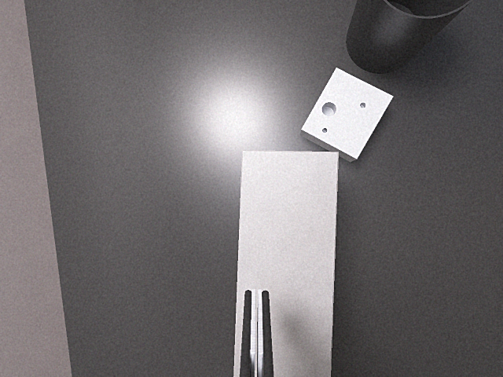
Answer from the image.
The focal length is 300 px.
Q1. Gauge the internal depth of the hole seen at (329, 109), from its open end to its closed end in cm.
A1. 1.5 centimetres

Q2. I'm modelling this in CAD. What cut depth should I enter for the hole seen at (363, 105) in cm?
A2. 0.7 centimetres

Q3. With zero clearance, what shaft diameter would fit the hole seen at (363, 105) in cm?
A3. 0.5 centimetres

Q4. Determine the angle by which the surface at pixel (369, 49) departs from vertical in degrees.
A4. 2°

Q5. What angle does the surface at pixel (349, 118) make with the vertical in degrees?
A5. 90°

